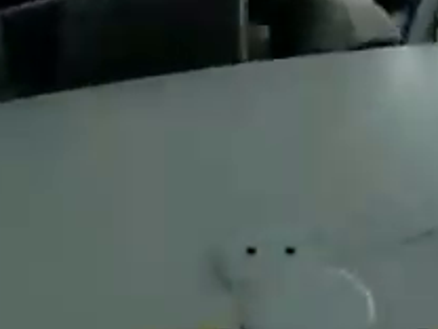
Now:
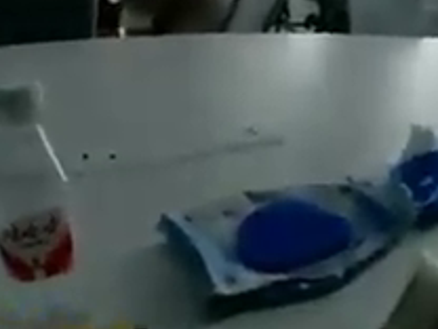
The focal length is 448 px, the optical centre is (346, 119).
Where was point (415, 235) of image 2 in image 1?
out of view
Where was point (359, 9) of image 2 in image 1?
out of view
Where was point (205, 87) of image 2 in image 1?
[391, 126]
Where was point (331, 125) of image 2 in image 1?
out of view
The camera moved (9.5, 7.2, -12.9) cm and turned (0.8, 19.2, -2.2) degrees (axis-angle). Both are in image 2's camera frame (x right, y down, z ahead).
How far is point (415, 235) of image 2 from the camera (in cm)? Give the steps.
In image 1: out of view, so can't triangulate
Depth by eye ≈ 44.6 cm
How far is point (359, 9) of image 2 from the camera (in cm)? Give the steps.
In image 1: out of view, so can't triangulate
Depth by eye ≈ 174.5 cm
